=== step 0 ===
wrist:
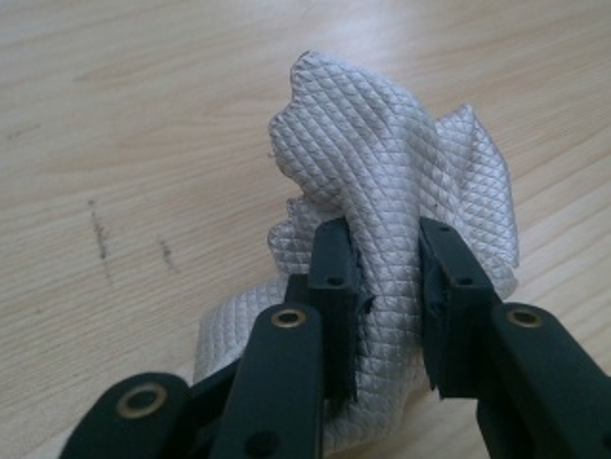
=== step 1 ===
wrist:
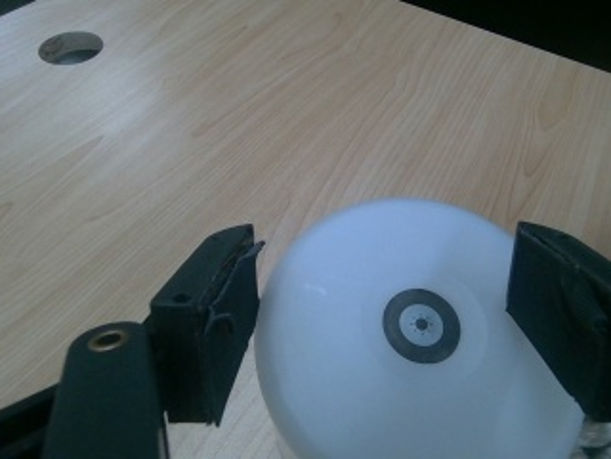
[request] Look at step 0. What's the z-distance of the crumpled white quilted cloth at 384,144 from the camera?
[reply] The camera sees the crumpled white quilted cloth at 384,144 at a depth of 3.9 in.
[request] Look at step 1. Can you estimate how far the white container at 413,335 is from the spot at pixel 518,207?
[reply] The spot at pixel 518,207 and the white container at 413,335 are 9.0 in apart.
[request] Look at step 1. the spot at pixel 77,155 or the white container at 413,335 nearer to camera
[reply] Of the spot at pixel 77,155 and the white container at 413,335, the camera is closer to the white container at 413,335.
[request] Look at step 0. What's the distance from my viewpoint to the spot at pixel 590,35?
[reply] The distance between the lens and the spot at pixel 590,35 is 8.9 in.
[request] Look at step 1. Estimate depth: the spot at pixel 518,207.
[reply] The spot at pixel 518,207 has a depth from the camera of 10.8 in.
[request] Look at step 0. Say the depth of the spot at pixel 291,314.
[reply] The spot at pixel 291,314 lies at roughly 2.9 in from the camera.
